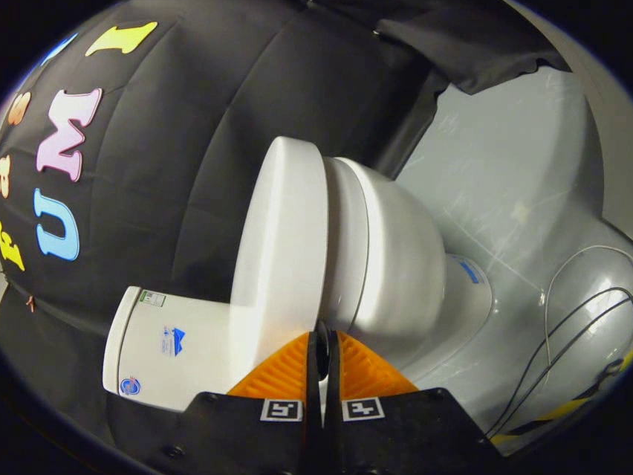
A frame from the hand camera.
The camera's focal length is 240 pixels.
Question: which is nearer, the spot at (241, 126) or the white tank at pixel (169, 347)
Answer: white tank at pixel (169, 347)

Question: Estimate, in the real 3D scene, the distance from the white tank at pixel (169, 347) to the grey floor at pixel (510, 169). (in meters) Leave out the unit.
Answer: 0.814

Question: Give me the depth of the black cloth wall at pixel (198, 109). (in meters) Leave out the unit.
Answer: 0.517

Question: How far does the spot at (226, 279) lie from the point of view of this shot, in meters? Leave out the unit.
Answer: 0.811

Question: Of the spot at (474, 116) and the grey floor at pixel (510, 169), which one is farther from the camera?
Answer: spot at (474, 116)

